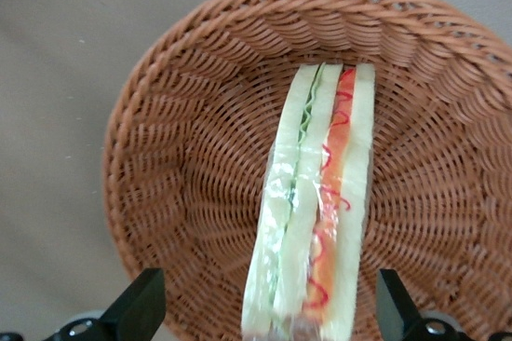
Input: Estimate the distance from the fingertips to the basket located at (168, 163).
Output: roughly 141 millimetres
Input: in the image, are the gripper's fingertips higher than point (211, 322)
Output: yes
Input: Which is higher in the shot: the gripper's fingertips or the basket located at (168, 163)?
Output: the basket located at (168, 163)
